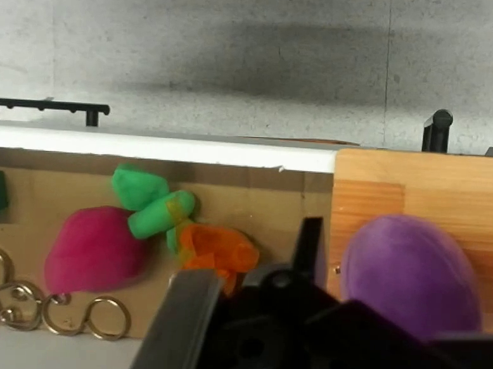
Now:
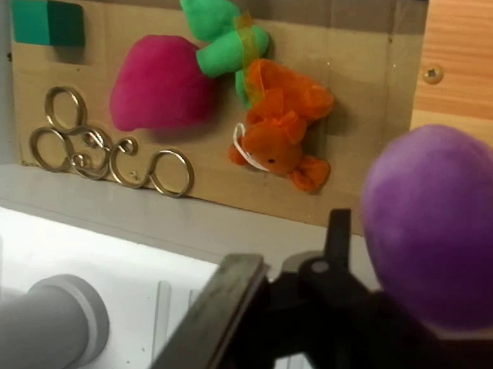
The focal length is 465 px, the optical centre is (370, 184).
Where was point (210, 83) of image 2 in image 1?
[142, 243]
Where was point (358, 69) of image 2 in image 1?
[277, 220]
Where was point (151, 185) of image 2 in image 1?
[87, 331]
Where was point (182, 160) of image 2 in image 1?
[117, 305]
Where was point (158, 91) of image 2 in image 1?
[95, 261]
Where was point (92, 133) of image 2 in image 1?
[21, 288]
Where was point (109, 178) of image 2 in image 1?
[41, 327]
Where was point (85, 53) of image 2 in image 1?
[9, 213]
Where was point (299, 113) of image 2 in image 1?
[229, 270]
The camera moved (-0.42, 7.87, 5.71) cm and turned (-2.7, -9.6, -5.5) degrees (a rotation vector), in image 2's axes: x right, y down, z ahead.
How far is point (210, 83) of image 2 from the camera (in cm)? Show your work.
In image 1: (142, 243)
Lens distortion: small
Without the rotation = (142, 243) rotated by (2.7, 9.6, 5.5) degrees = (229, 201)
Shift in y = 201 - 83 = 118 px
Pixels from centre = 201 - 184 = 17 px
Depth = (focal length · move down - pixels from centre · move ahead) / shift = (465 · 7.87 - 17 · 5.71) / 118 = (3659.55 - 97.07) / 118 = 3562.48 / 118 = 30.2 cm
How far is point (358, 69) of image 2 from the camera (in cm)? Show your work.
In image 1: (277, 220)
Lens distortion: small
Without the rotation = (277, 220) rotated by (2.7, 9.6, 5.5) degrees = (354, 192)
Shift in y = 192 - 69 = 123 px
Pixels from centre = 192 - 184 = 8 px
Depth = (focal length · move down - pixels from centre · move ahead) / shift = (465 · 7.87 - 8 · 5.71) / 123 = (3659.55 - 45.68) / 123 = 3613.87 / 123 = 29.4 cm
